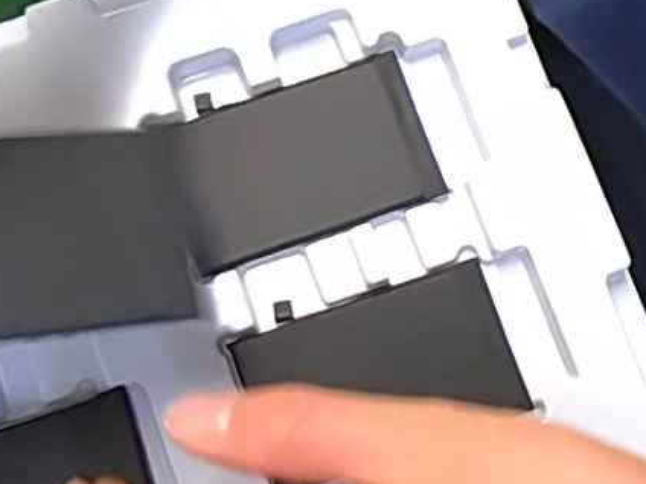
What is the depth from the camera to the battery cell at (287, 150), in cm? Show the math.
Edge pixels: (181, 207), (421, 122)
True size across the view ≈ 7.9 cm
Size in pixels = √((421 - 181)² + (207 - 122)²) = 255 px
Focal length ≈ 890 px
Depth = focal length × true size / size in pixels = 890 × 7.9 / 255 = 27.6 cm
